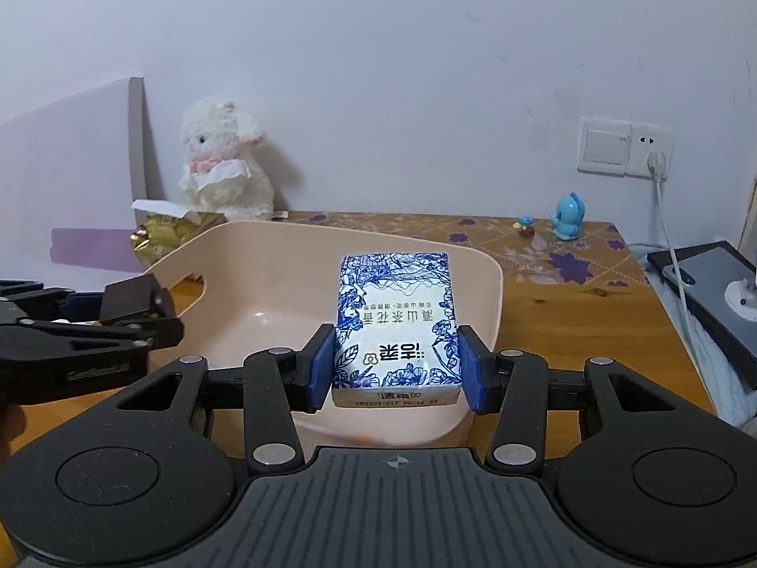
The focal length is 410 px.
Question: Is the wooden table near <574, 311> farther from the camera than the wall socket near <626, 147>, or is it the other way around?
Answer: The wall socket

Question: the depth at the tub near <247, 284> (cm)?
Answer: Approx. 43.6 cm

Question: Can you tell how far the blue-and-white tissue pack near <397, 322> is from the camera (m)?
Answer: Approx. 0.136 m

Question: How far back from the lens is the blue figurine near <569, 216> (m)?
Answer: Approx. 0.572 m

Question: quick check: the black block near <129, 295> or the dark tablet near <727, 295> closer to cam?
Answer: The black block

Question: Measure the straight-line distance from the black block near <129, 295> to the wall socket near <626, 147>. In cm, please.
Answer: Approx. 68.0 cm

